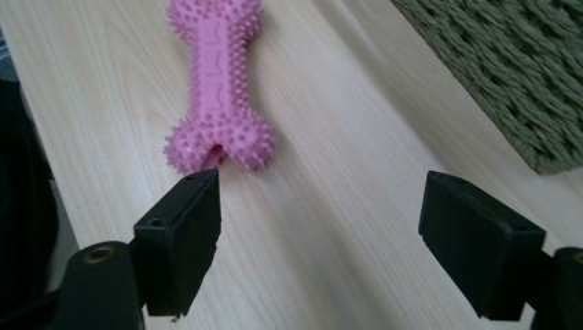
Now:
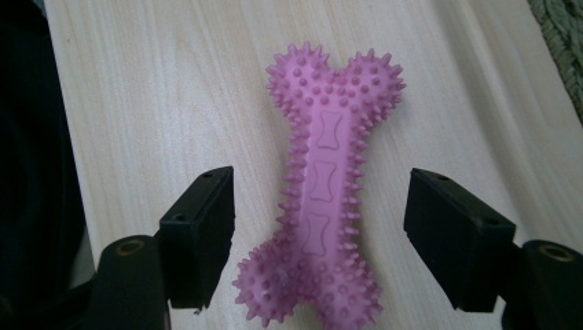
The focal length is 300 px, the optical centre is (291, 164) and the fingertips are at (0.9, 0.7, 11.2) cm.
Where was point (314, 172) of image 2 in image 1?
[205, 59]
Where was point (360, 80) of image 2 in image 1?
out of view
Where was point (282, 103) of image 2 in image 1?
[180, 29]
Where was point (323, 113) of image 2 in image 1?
[206, 23]
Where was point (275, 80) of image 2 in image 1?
[171, 14]
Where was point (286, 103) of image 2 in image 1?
[181, 27]
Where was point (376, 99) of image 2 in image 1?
[240, 8]
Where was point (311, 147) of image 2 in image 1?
[201, 45]
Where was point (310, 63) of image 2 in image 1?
out of view
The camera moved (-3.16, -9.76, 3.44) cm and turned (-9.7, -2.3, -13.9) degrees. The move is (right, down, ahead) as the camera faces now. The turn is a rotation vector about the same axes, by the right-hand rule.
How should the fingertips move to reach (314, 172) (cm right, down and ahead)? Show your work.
Same point in image 1: (205, 59)
Lens distortion: small
Corrected for the turn = (205, 59) rotated by (9.7, 2.3, 13.9) degrees = (247, -19)
Disparity in y = -19 − 172 = -191 px
Pixels from centre = -19 − 164 = -183 px
Depth = (focal length × move down − pixels from centre × move ahead) ÷ disparity = (300 × (-9.76) − (-183) × 3.44) ÷ (-191) = (-2928 − (-629.52)) ÷ (-191) = -2298.48 ÷ (-191) = 12.0 cm
Right of the camera = (x − centre x) × depth ÷ focal length = (314 − 291) × 12.0 ÷ 300 = 0.9 cm
Down from the camera = (y − centre y) × depth ÷ focal length = (172 − 164) × 12.0 ÷ 300 = 0.3 cm
Offset = (right, down, depth) − fingertips = (0.9, 0.3, 12.0) − (0.9, 0.7, 11.2) = (0.0, -0.4, 0.8) cm
Between the fingers? maybe
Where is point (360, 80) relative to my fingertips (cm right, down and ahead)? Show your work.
Same point in image 1: out of view, so can't triangulate
Depth ≈ 12.3 cm
Right of the camera = (x − centre x) × depth ÷ focal length = (360 − 291) × 12.3 ÷ 300 = 2.8 cm
Down from the camera = (y − centre y) × depth ÷ focal length = (80 − 164) × 12.3 ÷ 300 = -3.4 cm
Offset = (right, down, depth) − fingertips = (2.8, -3.4, 12.3) − (0.9, 0.7, 11.2) = (1.9, -4.1, 1.1) cm
Between the fingers? no
